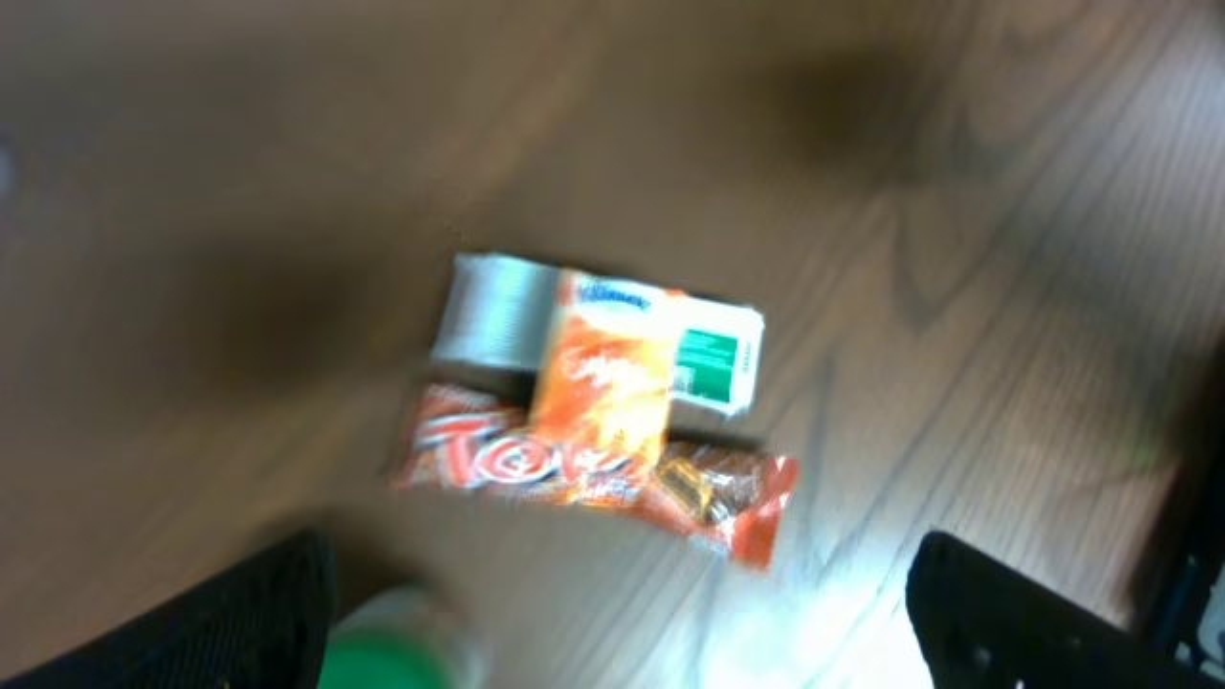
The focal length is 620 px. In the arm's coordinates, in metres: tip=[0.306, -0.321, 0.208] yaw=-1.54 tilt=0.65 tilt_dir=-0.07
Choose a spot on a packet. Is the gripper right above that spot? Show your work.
Packet: at (712, 494)
Where the gripper would land: (583, 500)
Offset right in the picture ≈ 0.060 m
Offset up in the picture ≈ 0.003 m
Picture right, in the arm's axes = (cos(yaw), sin(yaw)) = (cos(-1.54), sin(-1.54)) = (0.031, -1.000)
Picture up, in the arm's axes = (-sin(yaw), cos(yaw)) = (1.000, 0.031)
Move = offset right × picture right + offset up × picture up = 0.060 × (0.031, -1.000) + 0.003 × (1.000, 0.031) = (0.005, -0.060) m
Target = tip + move = (0.306, -0.321) + (0.005, -0.060) = (0.311, -0.381) m
Length of the move = √(0.005² + (-0.060)²) = 0.060 m
Lined up (within 0.02 m)? 0.060 ≥ 0.02, so no
